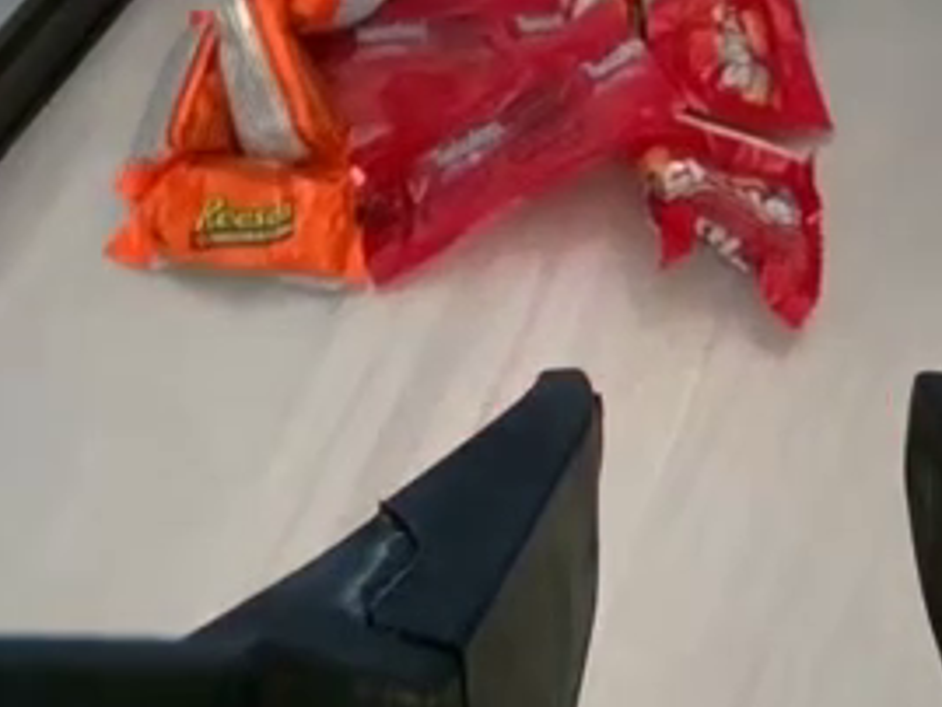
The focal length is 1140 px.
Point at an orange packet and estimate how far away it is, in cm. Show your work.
Location: (229, 215)
Edges: (130, 208), (354, 224)
Size in pixels = sqrt((354 - 130)^2 + (224 - 208)^2) = 225 px
Actual size ≈ 7.2 cm
Depth = focal length * actual size / size in pixels = 1140 * 7.2 / 225 = 36.5 cm
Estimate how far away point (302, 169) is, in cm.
36.2
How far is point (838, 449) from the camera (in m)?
0.348
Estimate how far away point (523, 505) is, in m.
0.076
